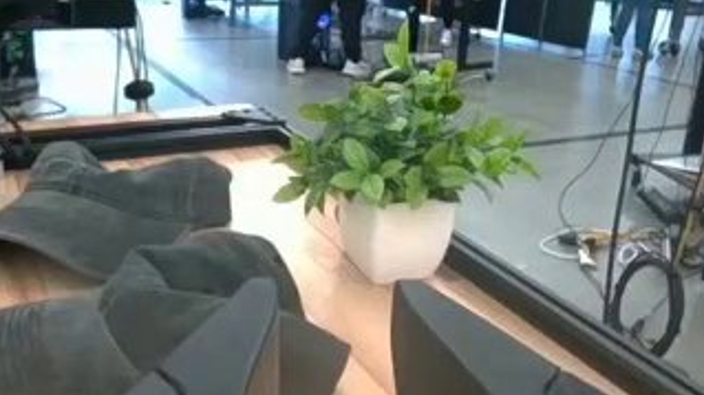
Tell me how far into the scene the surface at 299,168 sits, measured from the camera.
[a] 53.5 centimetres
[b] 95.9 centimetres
[a]
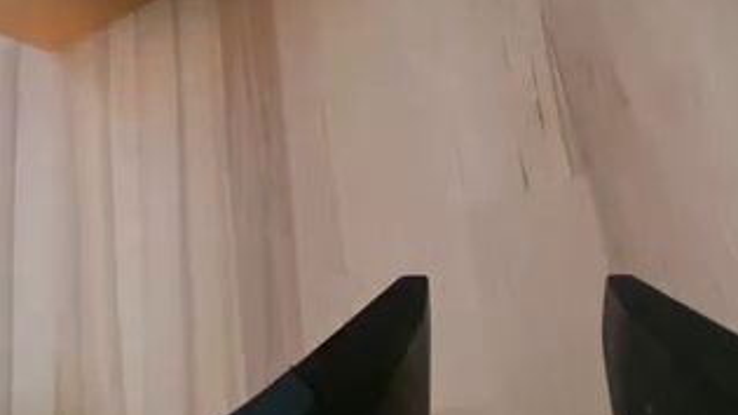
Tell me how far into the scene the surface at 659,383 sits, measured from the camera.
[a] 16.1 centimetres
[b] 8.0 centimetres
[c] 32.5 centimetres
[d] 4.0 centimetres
[b]
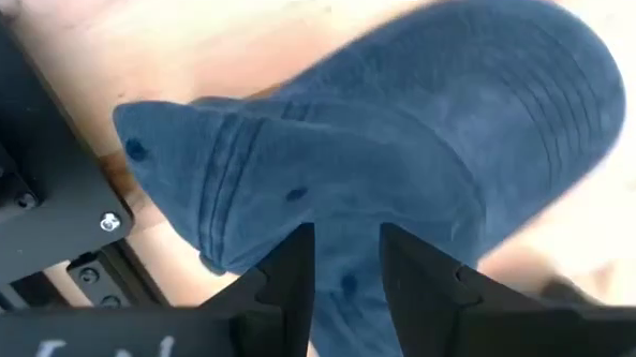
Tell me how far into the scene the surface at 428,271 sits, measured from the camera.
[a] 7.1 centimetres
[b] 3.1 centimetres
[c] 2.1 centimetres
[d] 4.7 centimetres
[a]
